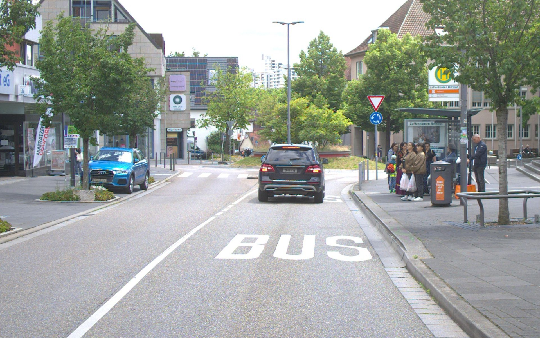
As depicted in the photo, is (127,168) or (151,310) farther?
(127,168)

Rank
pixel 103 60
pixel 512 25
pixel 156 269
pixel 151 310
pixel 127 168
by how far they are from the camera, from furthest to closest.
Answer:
pixel 127 168 > pixel 103 60 > pixel 512 25 > pixel 156 269 > pixel 151 310

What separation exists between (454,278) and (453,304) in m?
1.91

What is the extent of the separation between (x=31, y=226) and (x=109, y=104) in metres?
10.1

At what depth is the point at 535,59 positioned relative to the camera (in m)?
16.1

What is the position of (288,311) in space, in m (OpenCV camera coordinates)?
(0.20, 1.42, 9.45)

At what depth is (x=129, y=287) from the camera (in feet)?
36.2

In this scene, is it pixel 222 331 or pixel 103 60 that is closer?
pixel 222 331

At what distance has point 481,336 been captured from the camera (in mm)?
7923

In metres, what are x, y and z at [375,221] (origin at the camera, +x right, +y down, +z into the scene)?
(2.41, 1.25, 21.62)

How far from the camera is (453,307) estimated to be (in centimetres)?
930

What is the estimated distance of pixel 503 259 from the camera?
12734 mm

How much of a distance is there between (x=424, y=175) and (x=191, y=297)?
1602 centimetres

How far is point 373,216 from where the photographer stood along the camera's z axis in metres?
23.1

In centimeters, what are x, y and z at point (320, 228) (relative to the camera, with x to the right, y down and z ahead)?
(108, 128, 1973)

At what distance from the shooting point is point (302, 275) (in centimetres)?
1221

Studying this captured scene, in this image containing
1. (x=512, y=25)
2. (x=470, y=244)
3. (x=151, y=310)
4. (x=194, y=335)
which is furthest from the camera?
(x=512, y=25)

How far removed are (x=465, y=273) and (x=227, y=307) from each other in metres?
3.32

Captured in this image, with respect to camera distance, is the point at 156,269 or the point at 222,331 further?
the point at 156,269

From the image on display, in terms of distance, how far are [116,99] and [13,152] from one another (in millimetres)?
12162

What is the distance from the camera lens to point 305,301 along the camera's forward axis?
1002cm

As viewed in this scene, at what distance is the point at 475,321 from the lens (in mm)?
8246

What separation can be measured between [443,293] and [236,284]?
2520mm
